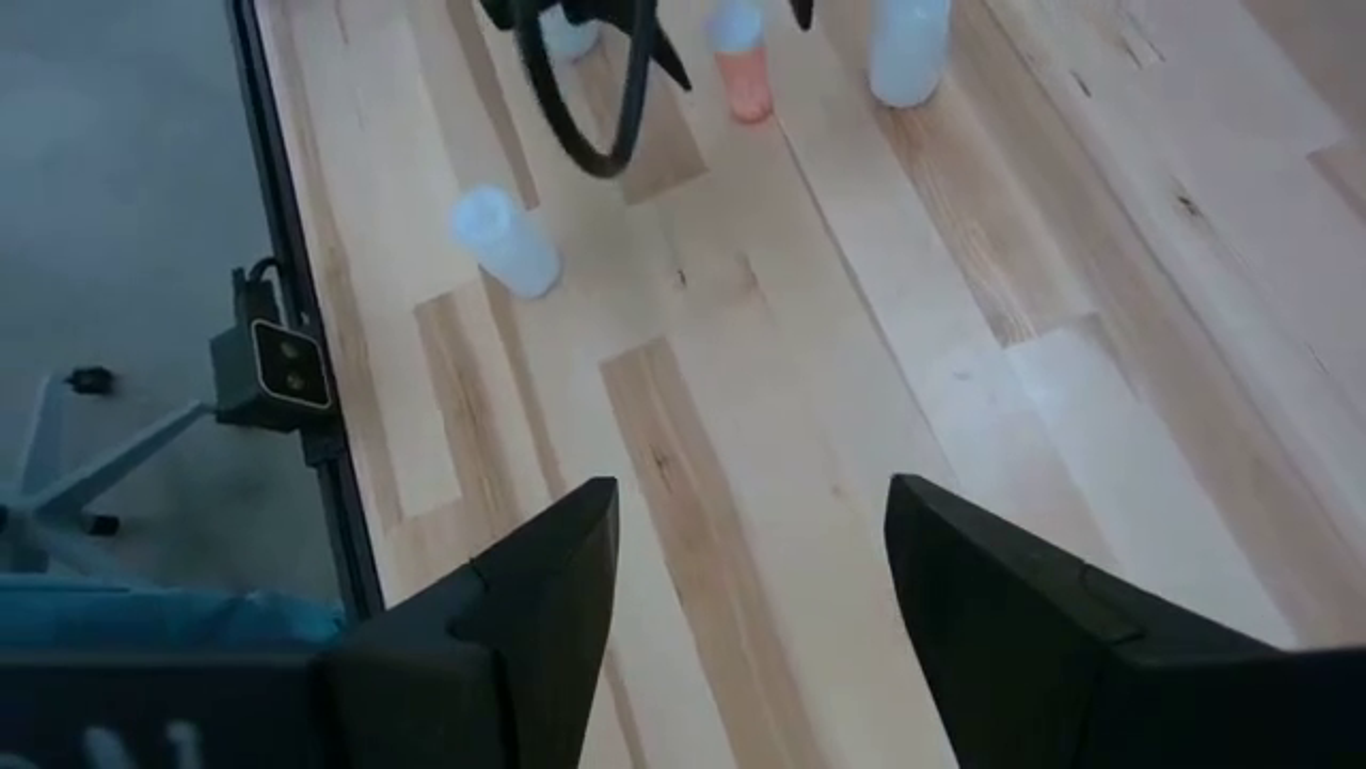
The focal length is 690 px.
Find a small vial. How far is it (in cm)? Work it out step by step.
Position in the image: (496, 231)
Edge pixels: (462, 197), (551, 286)
Size in pixels = √((551 - 462)² + (286 - 197)²) = 126 px
True size ≈ 6.2 cm
Depth = focal length · true size / size in pixels = 690 · 6.2 / 126 = 34.0 cm
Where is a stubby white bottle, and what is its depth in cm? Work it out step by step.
Position in the image: (908, 45)
Edge pixels: (872, 50), (947, 55)
Size in pixels = √((947 - 872)² + (55 - 50)²) = 75 px
True size ≈ 3.5 cm
Depth = focal length · true size / size in pixels = 690 · 3.5 / 75 = 32.2 cm
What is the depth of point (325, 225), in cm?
41.1
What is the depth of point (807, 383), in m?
0.32
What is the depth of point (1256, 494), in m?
0.27
